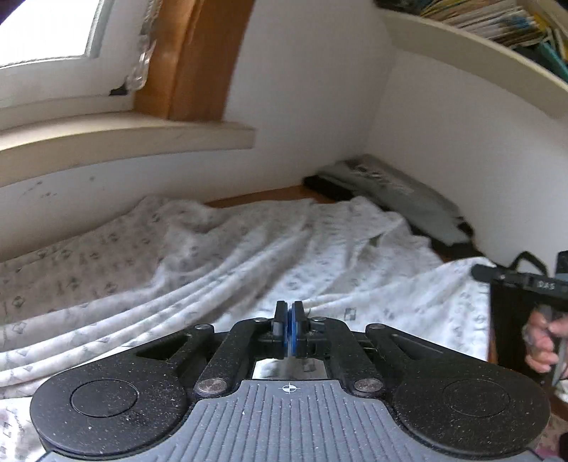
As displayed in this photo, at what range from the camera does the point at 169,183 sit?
0.285m

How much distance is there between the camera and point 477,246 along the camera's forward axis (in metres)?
0.657

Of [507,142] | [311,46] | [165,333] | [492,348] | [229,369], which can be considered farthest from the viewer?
[507,142]

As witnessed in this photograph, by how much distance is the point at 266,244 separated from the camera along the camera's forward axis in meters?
0.274

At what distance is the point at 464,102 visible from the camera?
0.561 metres

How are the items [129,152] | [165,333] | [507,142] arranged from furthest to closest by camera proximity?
1. [507,142]
2. [129,152]
3. [165,333]

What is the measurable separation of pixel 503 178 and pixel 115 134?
845 mm

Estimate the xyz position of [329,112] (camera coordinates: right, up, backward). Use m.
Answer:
(0.079, 0.265, -0.495)

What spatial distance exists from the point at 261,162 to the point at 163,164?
0.579 ft

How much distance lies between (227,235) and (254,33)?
249 millimetres

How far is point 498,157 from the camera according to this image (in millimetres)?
552

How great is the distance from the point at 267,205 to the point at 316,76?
0.252m

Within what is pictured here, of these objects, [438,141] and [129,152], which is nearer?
[129,152]

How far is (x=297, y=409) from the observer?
1.94 inches

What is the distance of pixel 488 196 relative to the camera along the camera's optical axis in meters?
0.603

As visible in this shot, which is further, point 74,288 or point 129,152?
point 129,152

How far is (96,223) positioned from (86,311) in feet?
0.420

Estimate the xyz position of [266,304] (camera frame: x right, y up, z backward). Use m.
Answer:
(-0.019, -0.048, -0.206)

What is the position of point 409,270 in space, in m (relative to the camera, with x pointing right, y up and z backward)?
(0.149, -0.035, -0.313)

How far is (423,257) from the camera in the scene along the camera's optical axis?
37.8 cm

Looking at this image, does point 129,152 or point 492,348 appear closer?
point 129,152

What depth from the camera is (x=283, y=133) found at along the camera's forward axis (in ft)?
1.355

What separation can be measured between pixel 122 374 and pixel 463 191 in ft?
2.692
